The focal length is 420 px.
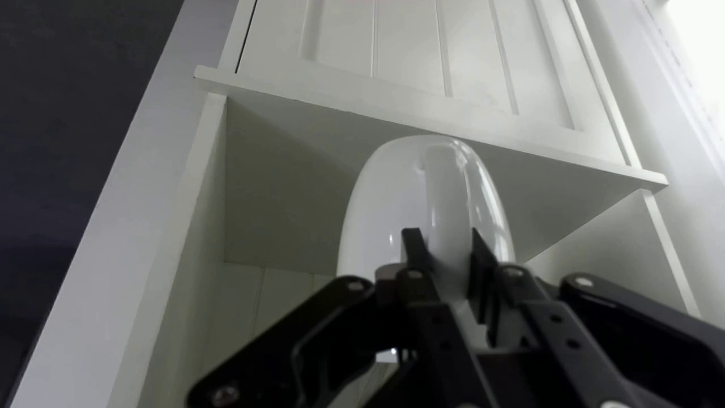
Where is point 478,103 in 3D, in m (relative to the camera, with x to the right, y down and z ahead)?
(0.099, -0.089, 0.361)

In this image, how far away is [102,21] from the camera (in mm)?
1258

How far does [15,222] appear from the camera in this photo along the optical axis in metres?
2.14

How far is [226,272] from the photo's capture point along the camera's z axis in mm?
505

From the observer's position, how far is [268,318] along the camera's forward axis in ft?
1.62

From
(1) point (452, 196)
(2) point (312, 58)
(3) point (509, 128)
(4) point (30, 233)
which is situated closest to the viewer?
(1) point (452, 196)

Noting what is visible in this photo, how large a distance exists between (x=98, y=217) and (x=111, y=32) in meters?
1.06

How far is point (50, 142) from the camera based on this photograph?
169.4 cm

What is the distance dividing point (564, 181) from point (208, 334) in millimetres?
395

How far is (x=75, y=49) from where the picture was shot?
4.408 ft

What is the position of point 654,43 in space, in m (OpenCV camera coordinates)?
(0.398, -0.224, 0.571)

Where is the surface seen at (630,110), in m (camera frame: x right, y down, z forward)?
(0.373, -0.135, 0.584)

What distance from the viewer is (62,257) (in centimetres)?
248.7

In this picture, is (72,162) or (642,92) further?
(72,162)

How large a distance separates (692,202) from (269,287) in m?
0.51

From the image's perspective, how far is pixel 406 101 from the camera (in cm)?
33.4

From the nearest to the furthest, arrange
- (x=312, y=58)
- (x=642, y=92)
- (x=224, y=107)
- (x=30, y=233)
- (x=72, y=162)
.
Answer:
(x=224, y=107)
(x=312, y=58)
(x=642, y=92)
(x=72, y=162)
(x=30, y=233)

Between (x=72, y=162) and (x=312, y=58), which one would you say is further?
(x=72, y=162)

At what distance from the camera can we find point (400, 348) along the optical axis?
4.88 inches

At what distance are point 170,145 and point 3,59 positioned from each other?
4.163 feet

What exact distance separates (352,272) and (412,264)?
2.51 inches

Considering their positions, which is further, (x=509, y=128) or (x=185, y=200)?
(x=509, y=128)

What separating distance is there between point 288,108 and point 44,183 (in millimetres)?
2162
